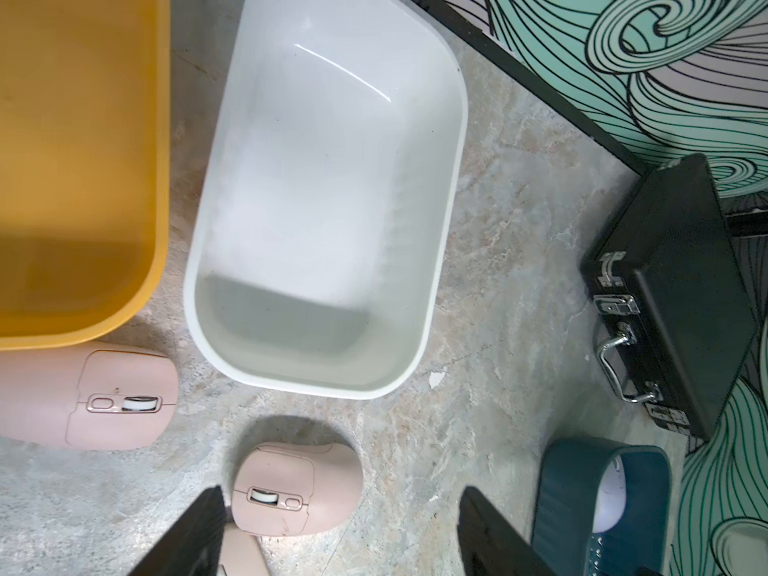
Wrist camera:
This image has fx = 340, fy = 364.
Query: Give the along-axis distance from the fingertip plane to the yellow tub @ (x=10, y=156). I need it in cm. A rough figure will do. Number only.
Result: 14
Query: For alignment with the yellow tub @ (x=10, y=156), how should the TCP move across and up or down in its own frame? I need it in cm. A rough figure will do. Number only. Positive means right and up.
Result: [-19, 7]
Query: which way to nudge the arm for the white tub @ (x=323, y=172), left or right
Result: left
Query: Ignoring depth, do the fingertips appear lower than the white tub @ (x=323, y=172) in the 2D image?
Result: yes
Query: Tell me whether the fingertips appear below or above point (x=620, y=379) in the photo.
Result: below
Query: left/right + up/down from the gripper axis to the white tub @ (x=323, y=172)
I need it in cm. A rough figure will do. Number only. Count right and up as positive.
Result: [-1, 6]
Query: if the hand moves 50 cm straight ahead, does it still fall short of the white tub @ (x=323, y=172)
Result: no
